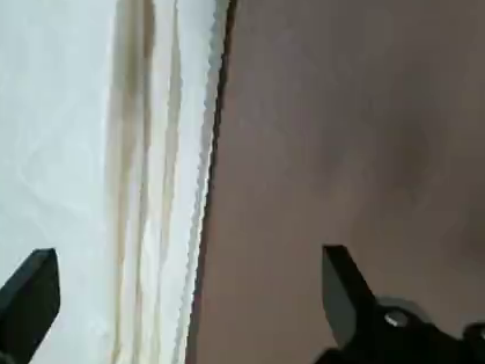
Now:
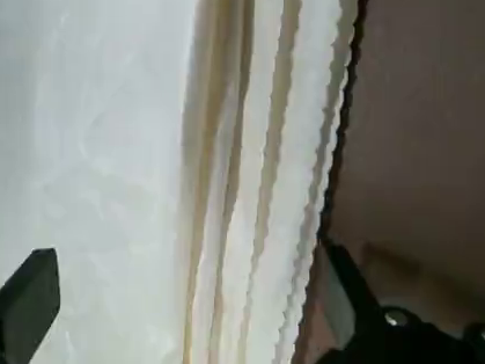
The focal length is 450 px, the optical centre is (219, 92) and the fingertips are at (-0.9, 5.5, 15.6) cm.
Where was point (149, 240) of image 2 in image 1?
[84, 248]
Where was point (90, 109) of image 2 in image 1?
[26, 145]
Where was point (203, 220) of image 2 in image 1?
[124, 235]
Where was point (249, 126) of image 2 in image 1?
[152, 171]
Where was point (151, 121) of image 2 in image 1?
[79, 160]
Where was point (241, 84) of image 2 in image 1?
[144, 141]
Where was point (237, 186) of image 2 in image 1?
[146, 210]
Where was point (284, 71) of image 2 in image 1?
[172, 137]
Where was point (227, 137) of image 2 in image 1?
[137, 177]
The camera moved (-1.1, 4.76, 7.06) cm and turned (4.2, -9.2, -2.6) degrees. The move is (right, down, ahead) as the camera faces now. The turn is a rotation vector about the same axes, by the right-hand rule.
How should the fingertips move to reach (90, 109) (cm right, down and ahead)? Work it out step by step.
In image 1: (26, 145)
Lens distortion: small
Without the rotation = (26, 145) rotated by (-4.2, 9.2, 2.6) degrees = (102, 168)
Parallax in y = 168 - 109 = 59 px
Pixels from centre = 168 - 92 = 76 px
Depth = (focal length * move down - pixels from centre * move ahead) / parallax = (450 * 4.76 - 76 * 7.06) / 59 = (2142 - 536.56) / 59 = 1605.44 / 59 = 27.2 cm
Right of the camera = (x - centre x) * depth / focal length = (90 - 219) * 27.2 / 450 = -7.8 cm
Down from the camera = (y - centre y) * depth / focal length = (109 - 92) * 27.2 / 450 = 1.0 cm
Offset = (right, down, depth) - fingertips = (-7.8, 1.0, 27.2) - (-0.9, 5.5, 15.6) = (-6.9, -4.5, 11.6) cm
Would the fingertips close on that exact spot? no
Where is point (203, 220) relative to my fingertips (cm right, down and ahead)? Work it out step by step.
In image 1: (124, 235)
Lens distortion: small
Without the rotation = (124, 235) rotated by (-4.2, 9.2, 2.6) degrees = (189, 266)
Parallax in y = 266 - 220 = 46 px
Pixels from centre = 266 - 92 = 174 px
Depth = (focal length * move down - pixels from centre * move ahead) / parallax = (450 * 4.76 - 174 * 7.06) / 46 = (2142 - 1228.44) / 46 = 913.56 / 46 = 19.9 cm
Right of the camera = (x - centre x) * depth / focal length = (203 - 219) * 19.9 / 450 = -0.7 cm
Down from the camera = (y - centre y) * depth / focal length = (220 - 92) * 19.9 / 450 = 5.7 cm
Offset = (right, down, depth) - fingertips = (-0.7, 5.7, 19.9) - (-0.9, 5.5, 15.6) = (0.2, 0.2, 4.3) cm
Would the fingertips close on that exact spot? no
